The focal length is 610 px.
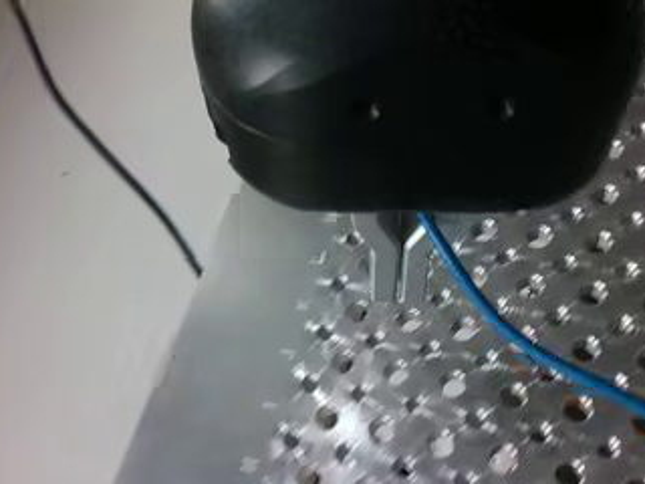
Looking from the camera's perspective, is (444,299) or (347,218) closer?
(444,299)

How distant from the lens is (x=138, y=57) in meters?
0.345

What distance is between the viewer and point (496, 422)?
0.645 feet

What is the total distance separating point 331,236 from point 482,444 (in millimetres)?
100

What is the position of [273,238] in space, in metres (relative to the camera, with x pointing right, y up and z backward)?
(-0.021, 0.001, -0.259)

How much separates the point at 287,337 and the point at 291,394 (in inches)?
0.87

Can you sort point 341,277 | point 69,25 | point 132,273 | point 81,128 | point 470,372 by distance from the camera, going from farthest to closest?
point 69,25
point 81,128
point 132,273
point 341,277
point 470,372

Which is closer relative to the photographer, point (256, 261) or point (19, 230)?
point (256, 261)

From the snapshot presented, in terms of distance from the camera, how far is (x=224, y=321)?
246mm

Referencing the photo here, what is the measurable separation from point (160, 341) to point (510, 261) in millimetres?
142

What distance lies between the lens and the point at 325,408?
0.215 m

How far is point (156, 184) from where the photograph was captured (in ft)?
0.969

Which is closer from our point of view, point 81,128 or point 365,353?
point 365,353

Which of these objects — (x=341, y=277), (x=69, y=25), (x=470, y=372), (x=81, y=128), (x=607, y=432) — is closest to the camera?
(x=607, y=432)

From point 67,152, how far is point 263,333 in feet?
0.530

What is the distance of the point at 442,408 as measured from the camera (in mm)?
204

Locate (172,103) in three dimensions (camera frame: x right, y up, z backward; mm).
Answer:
(-76, 70, -319)

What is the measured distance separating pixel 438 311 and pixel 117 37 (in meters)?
0.254

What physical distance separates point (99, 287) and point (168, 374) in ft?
0.195

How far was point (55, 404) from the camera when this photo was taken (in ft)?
0.827

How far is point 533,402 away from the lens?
0.196 metres

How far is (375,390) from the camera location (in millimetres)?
213

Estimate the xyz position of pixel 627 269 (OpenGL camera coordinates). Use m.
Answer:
(0.106, -0.009, -0.208)
